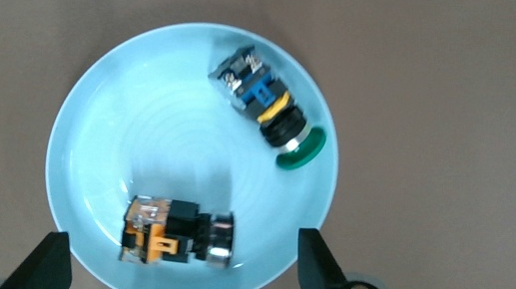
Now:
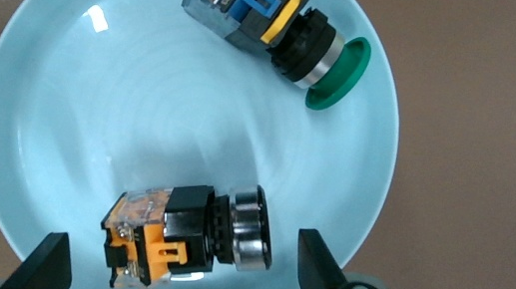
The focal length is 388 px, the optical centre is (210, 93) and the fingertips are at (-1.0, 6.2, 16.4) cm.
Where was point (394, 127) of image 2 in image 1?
[331, 190]
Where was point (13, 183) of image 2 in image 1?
[62, 175]
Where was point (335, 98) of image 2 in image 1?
[296, 166]
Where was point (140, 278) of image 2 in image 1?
[140, 258]
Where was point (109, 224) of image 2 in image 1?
[127, 218]
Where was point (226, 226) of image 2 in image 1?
[205, 235]
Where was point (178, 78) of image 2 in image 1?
[192, 124]
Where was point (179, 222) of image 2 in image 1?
[175, 226]
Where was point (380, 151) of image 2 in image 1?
[317, 204]
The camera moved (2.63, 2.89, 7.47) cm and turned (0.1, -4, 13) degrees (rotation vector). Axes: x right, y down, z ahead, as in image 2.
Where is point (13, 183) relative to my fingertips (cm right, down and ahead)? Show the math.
In image 1: (62, 175)
Lens distortion: small
With the camera's turn undone = (62, 175) rotated by (-0.1, 4, -13) degrees = (114, 201)
Shift in x = 114 - 13 = 101 px
Pixels from centre = 114 - 210 = -96 px
Depth = (focal length × move right - pixels from centre × move ahead) / shift = (388 × 2.63 - (-96) × 7.47) / 101 = (1020.44 - (-717.12)) / 101 = 1737.56 / 101 = 17.2 cm
Right of the camera = (x - centre x) × depth / focal length = (13 - 210) × 17.2 / 388 = -8.7 cm
Down from the camera = (y - centre y) × depth / focal length = (183 - 93) × 17.2 / 388 = 4.0 cm
Offset = (right, down, depth) - fingertips = (-8.7, 4.0, 17.2) - (-1.0, 6.2, 16.4) = (-7.7, -2.2, 0.8) cm
Would closing now pinch that exact spot? no
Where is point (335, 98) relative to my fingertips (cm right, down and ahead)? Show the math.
In image 1: (296, 166)
Lens distortion: small
With the camera's turn undone = (296, 166) rotated by (-0.1, 4, -13) degrees = (339, 143)
Shift in y = 143 - 98 = 45 px
Pixels from centre = 143 - 93 = 50 px
Depth = (focal length × move down - pixels from centre × move ahead) / shift = (388 × 2.89 - 50 × 7.47) / 45 = (1121.32 - 373.5) / 45 = 747.82 / 45 = 16.6 cm
Right of the camera = (x - centre x) × depth / focal length = (335 - 210) × 16.6 / 388 = 5.3 cm
Down from the camera = (y - centre y) × depth / focal length = (98 - 93) × 16.6 / 388 = 0.2 cm
Offset = (right, down, depth) - fingertips = (5.3, 0.2, 16.6) - (-1.0, 6.2, 16.4) = (6.3, -6.0, 0.2) cm
Would closing now pinch that exact spot? no
